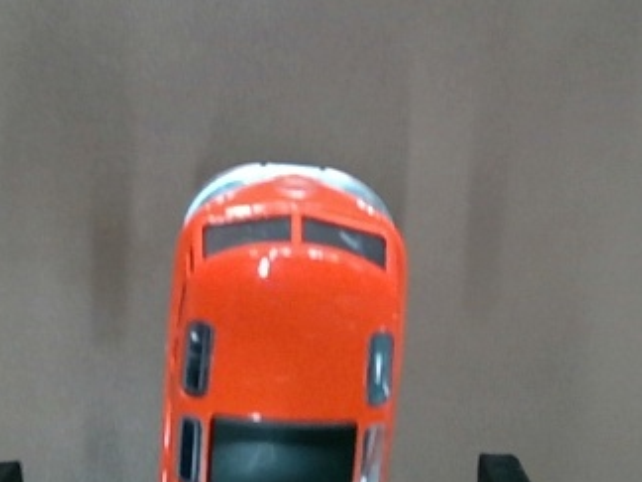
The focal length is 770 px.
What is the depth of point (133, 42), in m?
0.184
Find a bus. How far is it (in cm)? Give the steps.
Location: (290, 258)
Edge pixels: (165, 403), (393, 416)
Size in the image = √((393 - 165)² + (416 - 403)²) = 228 px
Physical size ≈ 4.3 cm
Distance from the camera = focal length × physical size / size in the image = 770 × 4.3 / 228 = 14.5 cm
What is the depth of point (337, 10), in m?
0.187
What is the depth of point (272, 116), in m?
0.188
